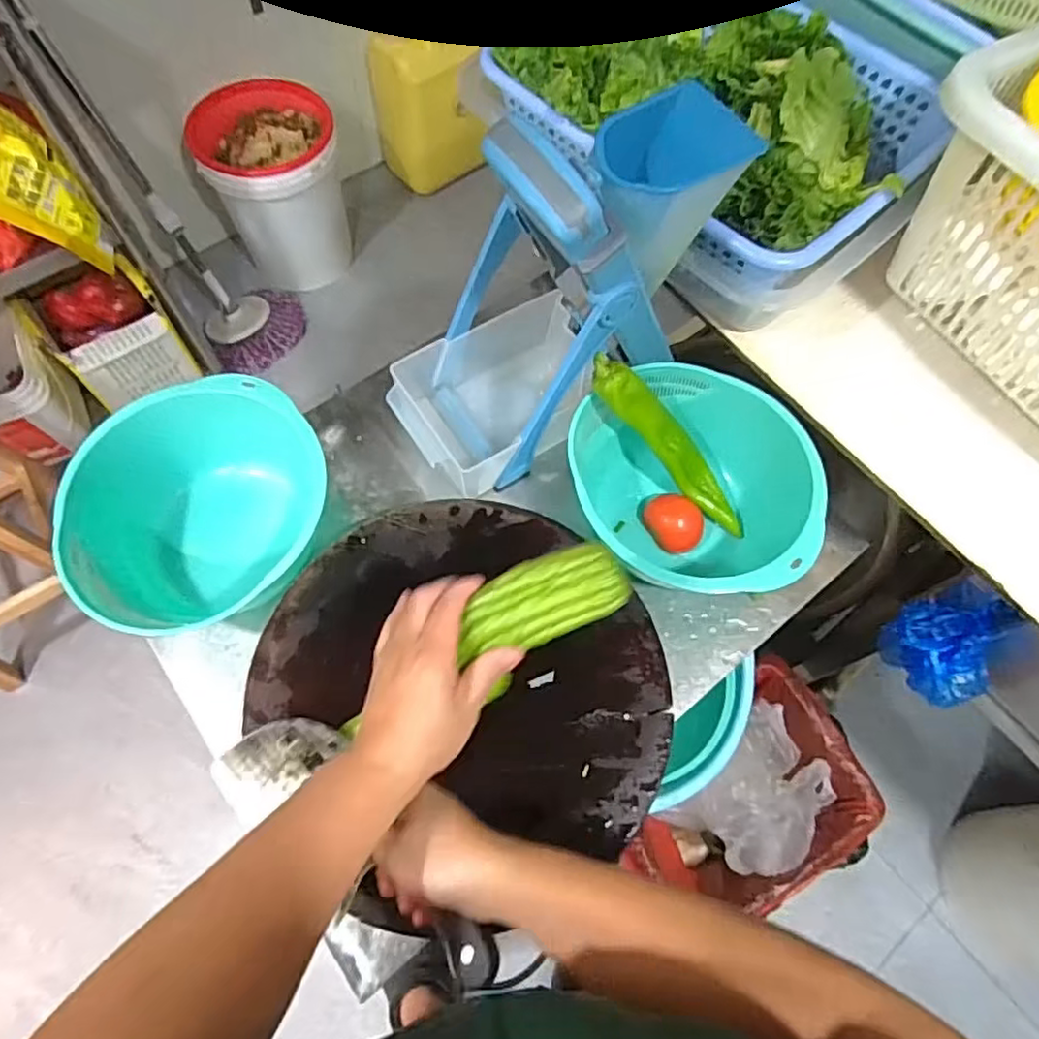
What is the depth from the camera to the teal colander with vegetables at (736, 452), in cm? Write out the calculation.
Edges: (570, 475), (826, 475)
Real size parallel to the image plane ≈ 23.7 cm
Size in the image = 826 − 570 = 256 px
Focal length ≈ 650 px
Depth = focal length × real size ÷ size in the image = 650 × 23.7 ÷ 256 = 60.2 cm
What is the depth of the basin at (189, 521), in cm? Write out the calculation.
Edges: (53, 502), (326, 502)
Real size parallel to the image plane ≈ 24.5 cm
Size in the image = 326 − 53 = 273 px
Depth = focal length × real size ÷ size in the image = 650 × 24.5 ÷ 273 = 58.3 cm
